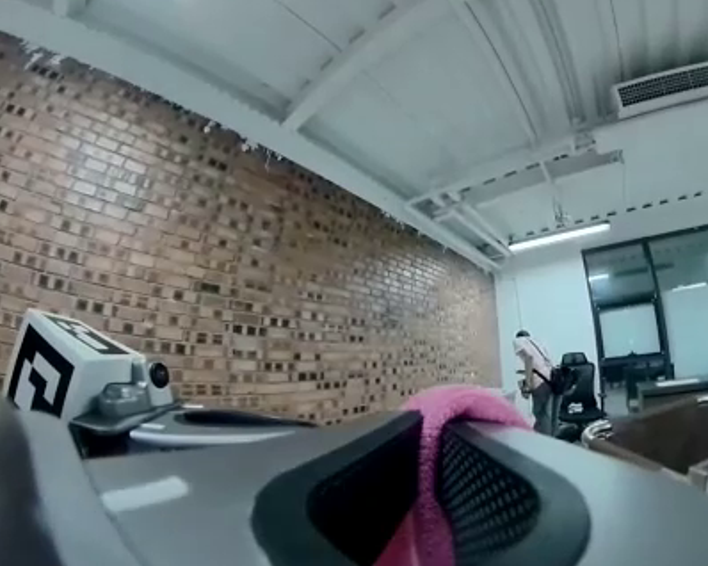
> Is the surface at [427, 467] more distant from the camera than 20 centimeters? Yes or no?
No.
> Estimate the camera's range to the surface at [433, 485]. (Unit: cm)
8.7
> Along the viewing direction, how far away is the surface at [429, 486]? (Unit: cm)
8.7
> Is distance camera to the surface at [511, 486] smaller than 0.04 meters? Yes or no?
No.
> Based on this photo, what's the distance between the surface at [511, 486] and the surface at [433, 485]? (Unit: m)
0.039
